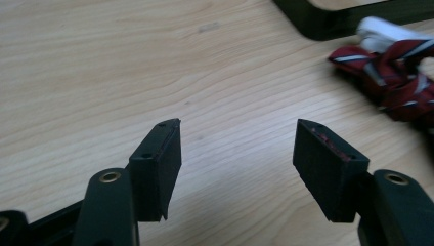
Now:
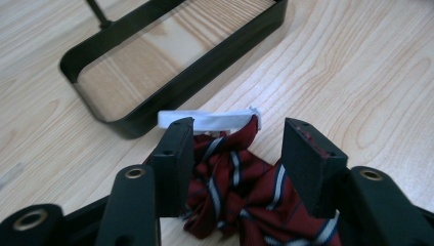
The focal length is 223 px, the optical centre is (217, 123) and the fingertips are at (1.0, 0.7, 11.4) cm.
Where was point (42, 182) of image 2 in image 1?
[236, 40]
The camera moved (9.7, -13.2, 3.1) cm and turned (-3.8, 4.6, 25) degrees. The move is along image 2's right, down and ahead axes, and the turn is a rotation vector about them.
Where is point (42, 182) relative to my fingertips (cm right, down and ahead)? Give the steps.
In image 1: (236, 40)
Lens distortion: small
Without the rotation = (236, 40) rotated by (3.8, -4.6, -25) degrees = (178, 27)
Disparity in y = 27 - 182 = -155 px
Pixels from centre = 27 - 123 = -96 px
Depth = (focal length * move down - pixels from centre * move ahead) / disparity = (223 * (-13.2) - (-96) * 3.1) / (-155) = (-2943.6 - (-297.6)) / (-155) = -2646 / (-155) = 17.1 cm
Right of the camera ~ -13.6 cm
Down from the camera ~ 4.6 cm
From the fingertips = (right, down, depth) - fingertips = (-13.6, 4.6, 17.1) - (1.0, 0.7, 11.4) = (-14.6, 3.9, 5.7) cm
Is that point where the fingertips would close? no
